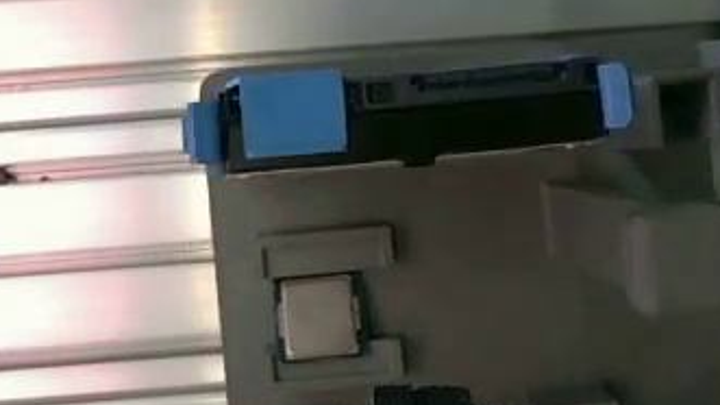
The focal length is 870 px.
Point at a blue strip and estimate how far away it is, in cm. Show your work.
Position in the image: (290, 107)
Opposite edges: (243, 118), (345, 109)
Size in the image = √((345 - 243)² + (118 - 109)²) = 102 px
Actual size ≈ 2.6 cm
Depth = focal length × actual size / size in the image = 870 × 2.6 / 102 = 22.2 cm
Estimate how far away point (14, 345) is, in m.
0.37
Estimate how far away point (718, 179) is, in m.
0.38
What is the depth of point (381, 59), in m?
0.38
